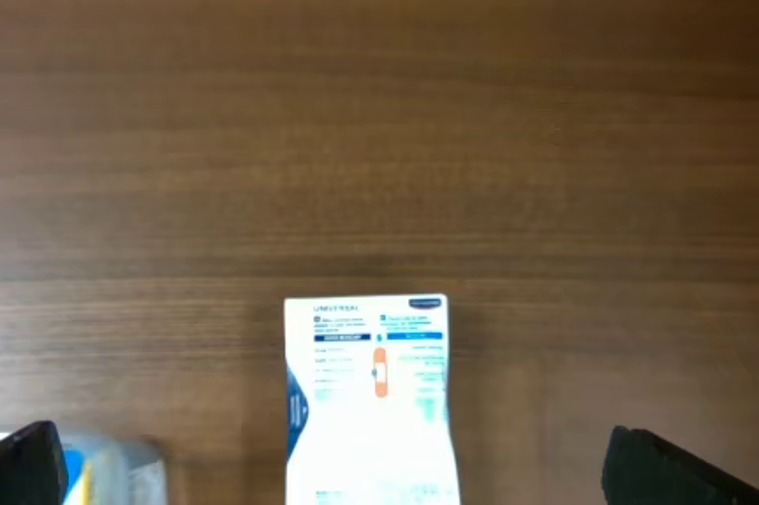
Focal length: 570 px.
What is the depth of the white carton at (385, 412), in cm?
26.5
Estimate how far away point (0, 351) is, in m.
0.309
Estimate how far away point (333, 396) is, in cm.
26.8
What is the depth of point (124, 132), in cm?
34.7
